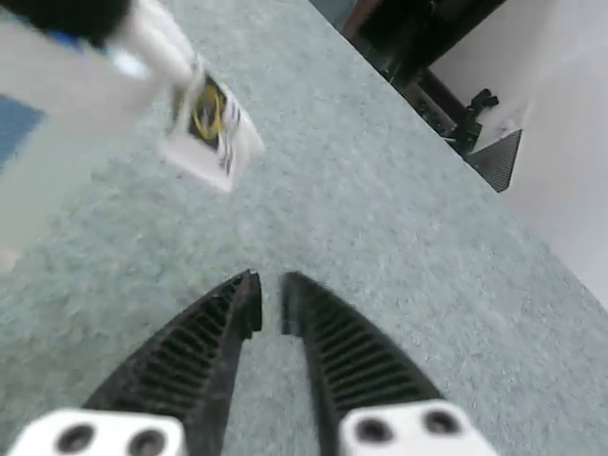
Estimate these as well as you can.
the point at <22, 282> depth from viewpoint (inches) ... 9.7
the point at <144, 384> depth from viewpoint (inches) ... 3.3
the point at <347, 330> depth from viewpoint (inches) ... 4.2
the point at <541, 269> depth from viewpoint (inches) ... 19.5
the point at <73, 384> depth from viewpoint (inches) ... 9.5
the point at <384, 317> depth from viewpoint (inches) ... 14.1
